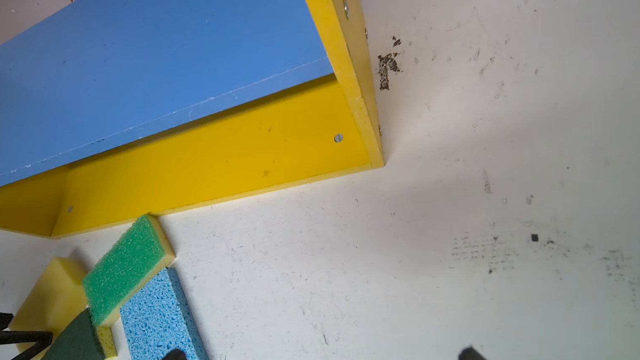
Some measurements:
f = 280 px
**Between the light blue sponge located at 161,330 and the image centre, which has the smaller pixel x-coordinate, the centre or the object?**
the object

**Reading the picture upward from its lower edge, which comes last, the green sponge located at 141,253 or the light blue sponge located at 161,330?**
the green sponge

